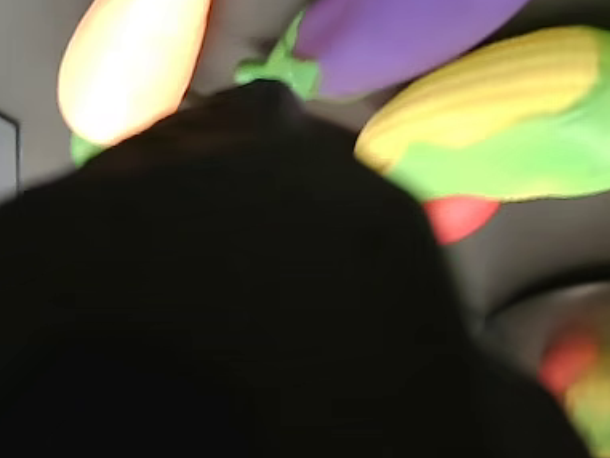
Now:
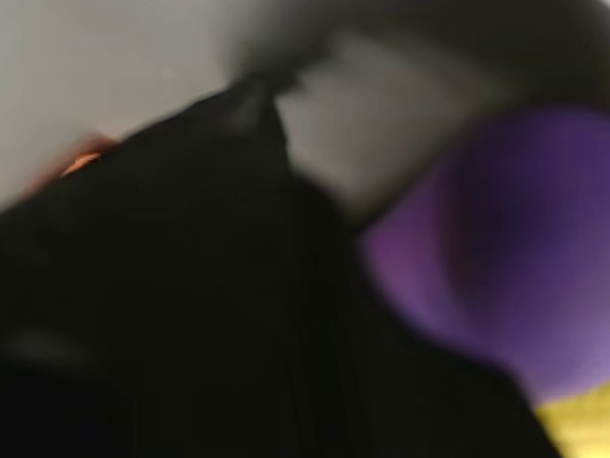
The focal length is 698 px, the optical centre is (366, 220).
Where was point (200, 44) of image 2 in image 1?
out of view
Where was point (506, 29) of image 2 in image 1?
out of view
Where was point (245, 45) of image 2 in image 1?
out of view
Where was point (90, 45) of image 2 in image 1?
out of view
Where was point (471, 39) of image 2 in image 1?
out of view
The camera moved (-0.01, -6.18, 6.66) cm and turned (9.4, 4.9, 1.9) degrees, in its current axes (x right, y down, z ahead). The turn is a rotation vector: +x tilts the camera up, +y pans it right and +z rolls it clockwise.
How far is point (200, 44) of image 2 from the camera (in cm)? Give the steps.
In image 1: out of view, so can't triangulate
Depth by eye ~ 10.6 cm
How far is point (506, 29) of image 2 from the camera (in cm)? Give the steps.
In image 1: out of view, so can't triangulate
Depth by eye ~ 9.5 cm
